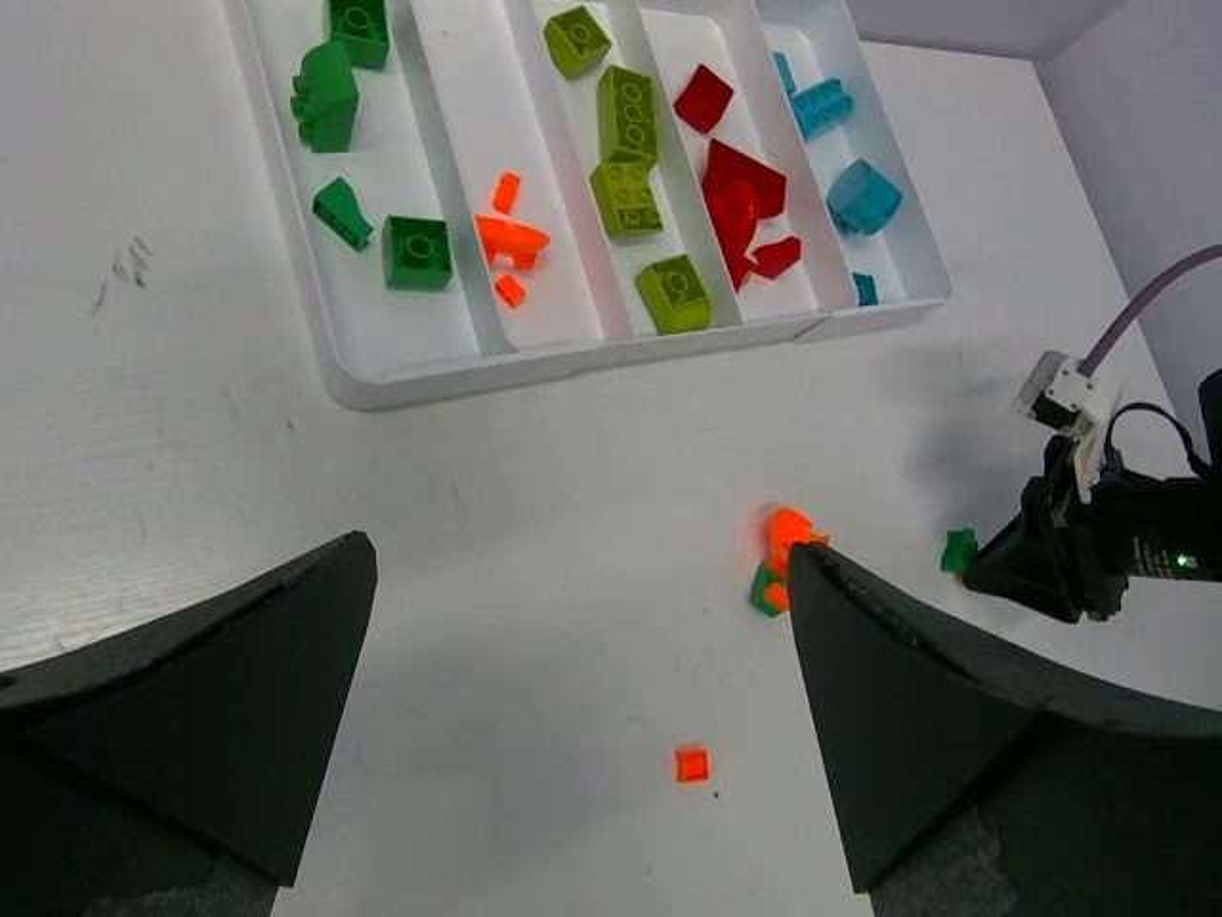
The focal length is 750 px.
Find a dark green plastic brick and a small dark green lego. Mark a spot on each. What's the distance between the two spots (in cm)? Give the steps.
Dark green plastic brick: at (413, 243), depth ≈ 39.7 cm
Small dark green lego: at (325, 86), depth ≈ 37.0 cm
Offset in the image plane ≈ 8.0 cm
Depth offset = 39.7 − 37.0 = 2.7 cm
Distance = √(offset in the image plane² + depth offset²) = √(8.0² + 2.7²) = 8.4 cm
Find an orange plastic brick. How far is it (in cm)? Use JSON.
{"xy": [506, 190], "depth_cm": 44.1}
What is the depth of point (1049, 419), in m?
0.417
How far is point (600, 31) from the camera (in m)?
0.482
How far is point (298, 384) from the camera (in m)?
0.370
